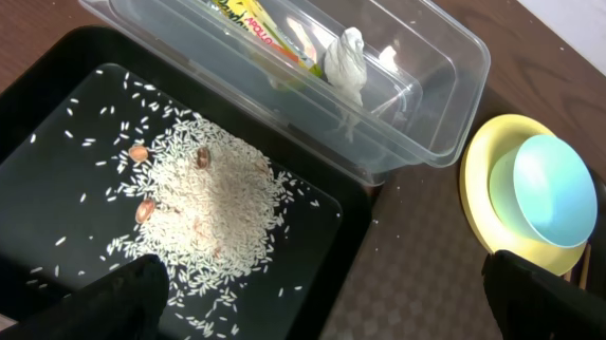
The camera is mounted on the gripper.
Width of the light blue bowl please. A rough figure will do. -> ~11 cm.
